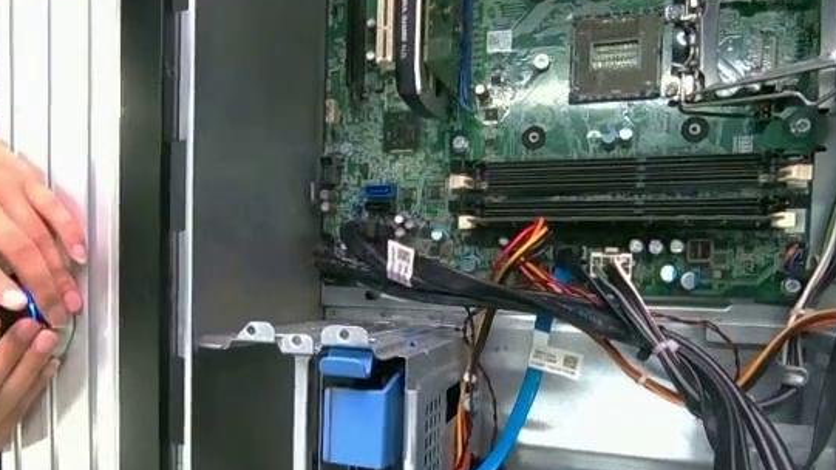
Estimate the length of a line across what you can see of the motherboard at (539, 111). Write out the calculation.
Physical span ≈ 24.4 cm
Edge pixels: (325, 106), (823, 118)
Apparent span = √((823 − 325)² + (118 − 106)²) = 498 px
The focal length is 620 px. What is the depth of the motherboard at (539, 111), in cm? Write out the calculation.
Distance = focal length × physical span ÷ apparent span = 620 × 24.4 ÷ 498 = 30.4 cm
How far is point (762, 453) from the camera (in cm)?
21.6
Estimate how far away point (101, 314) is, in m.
0.450
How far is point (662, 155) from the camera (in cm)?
29.4
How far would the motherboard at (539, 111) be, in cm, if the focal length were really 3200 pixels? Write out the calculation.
Distance = focal length × physical span ÷ apparent span = 3200 × 24.4 ÷ 498 = 156.8 cm
